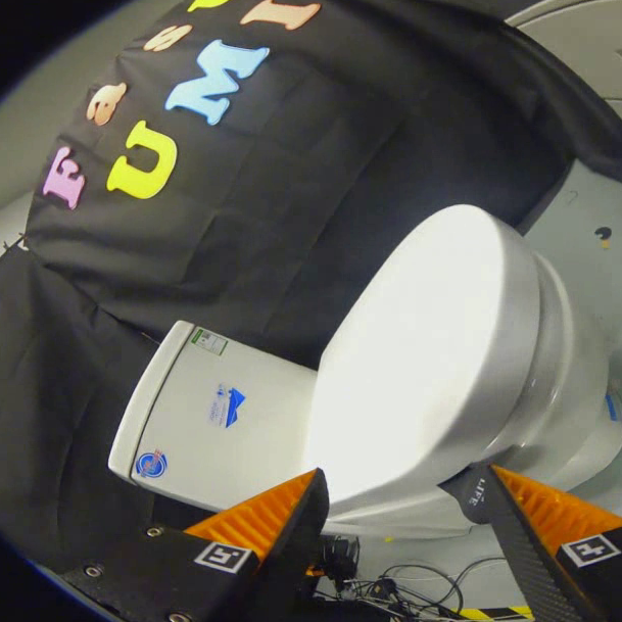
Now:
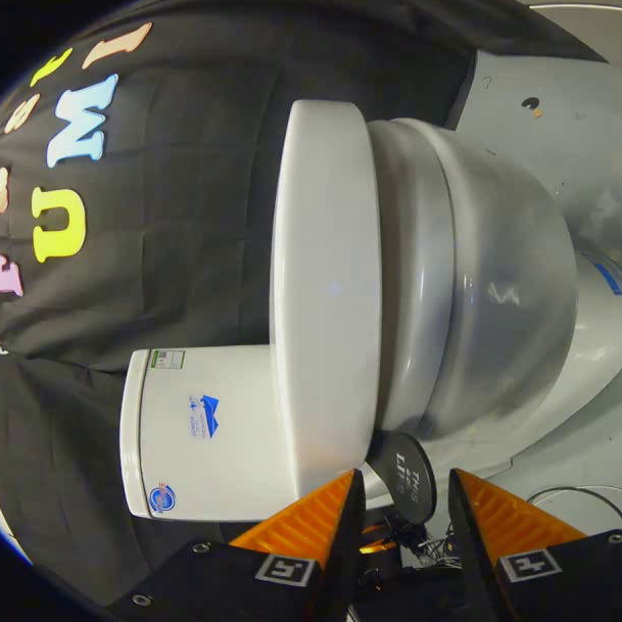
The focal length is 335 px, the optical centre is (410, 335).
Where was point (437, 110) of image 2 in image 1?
[515, 211]
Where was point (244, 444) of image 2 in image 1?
[252, 446]
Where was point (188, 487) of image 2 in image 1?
[183, 464]
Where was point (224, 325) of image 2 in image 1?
[247, 327]
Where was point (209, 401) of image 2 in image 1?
[236, 396]
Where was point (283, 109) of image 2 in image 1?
[392, 160]
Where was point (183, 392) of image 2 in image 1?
[214, 378]
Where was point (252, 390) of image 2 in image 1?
[277, 402]
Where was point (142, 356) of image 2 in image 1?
[185, 329]
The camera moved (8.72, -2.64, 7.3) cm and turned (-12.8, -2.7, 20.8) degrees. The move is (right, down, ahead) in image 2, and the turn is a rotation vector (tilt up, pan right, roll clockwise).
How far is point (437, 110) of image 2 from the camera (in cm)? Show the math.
Match in image 1: (515, 211)
Lens distortion: too large to triangulate
Depth ≈ 73.1 cm
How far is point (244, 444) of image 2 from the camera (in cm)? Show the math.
Match in image 1: (252, 446)
Lens distortion: too large to triangulate
Depth ≈ 41.0 cm
